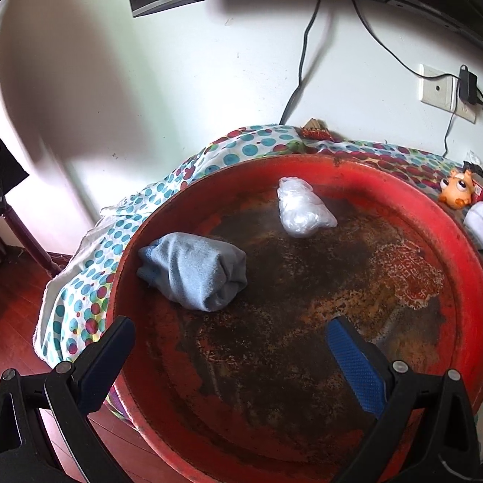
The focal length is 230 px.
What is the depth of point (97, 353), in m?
0.071
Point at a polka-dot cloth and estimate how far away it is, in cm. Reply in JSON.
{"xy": [72, 321], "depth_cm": 30.8}
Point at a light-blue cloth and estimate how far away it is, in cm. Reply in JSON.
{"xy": [198, 272], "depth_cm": 14.7}
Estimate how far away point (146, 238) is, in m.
0.198
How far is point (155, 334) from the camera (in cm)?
16.5
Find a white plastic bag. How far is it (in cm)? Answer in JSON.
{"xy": [303, 213], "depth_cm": 18.1}
